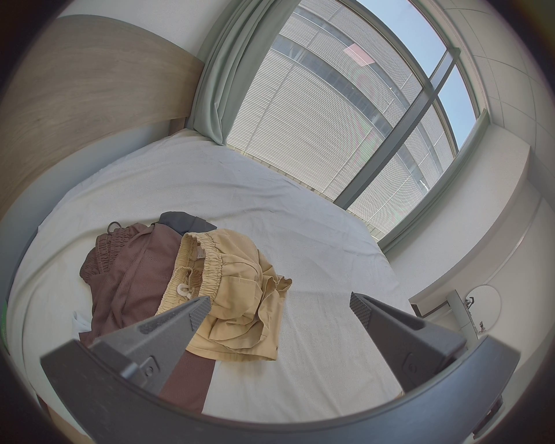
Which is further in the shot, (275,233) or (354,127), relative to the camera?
(354,127)

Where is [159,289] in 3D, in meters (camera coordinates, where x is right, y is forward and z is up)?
(-0.205, 0.205, -0.117)

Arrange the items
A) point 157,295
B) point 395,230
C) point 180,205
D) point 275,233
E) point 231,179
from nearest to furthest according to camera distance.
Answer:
1. point 157,295
2. point 180,205
3. point 275,233
4. point 231,179
5. point 395,230

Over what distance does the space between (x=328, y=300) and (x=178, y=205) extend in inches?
23.28

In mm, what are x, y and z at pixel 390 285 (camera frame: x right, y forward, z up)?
(791, 843, -445)

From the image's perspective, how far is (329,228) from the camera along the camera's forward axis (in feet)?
2.998

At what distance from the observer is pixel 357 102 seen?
0.953 m

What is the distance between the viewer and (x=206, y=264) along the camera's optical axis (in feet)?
0.717

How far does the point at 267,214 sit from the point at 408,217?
1.948 m

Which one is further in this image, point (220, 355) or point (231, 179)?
point (231, 179)

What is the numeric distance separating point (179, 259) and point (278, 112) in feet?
3.844

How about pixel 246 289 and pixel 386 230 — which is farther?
pixel 386 230

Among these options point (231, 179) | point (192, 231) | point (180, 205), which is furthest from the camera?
point (231, 179)

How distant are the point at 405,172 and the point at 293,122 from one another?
1344mm

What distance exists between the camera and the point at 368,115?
102.7cm

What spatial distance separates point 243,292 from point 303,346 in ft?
0.859

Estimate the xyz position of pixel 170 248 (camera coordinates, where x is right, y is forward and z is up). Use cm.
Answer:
(-22.6, 27.1, -5.6)

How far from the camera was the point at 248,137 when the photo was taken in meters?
1.082

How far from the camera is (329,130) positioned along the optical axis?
110.6 cm

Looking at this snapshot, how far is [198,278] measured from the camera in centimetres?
26.1

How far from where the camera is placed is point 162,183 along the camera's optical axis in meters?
0.432

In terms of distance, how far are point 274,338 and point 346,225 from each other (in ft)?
3.587

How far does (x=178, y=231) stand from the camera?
31.4 centimetres
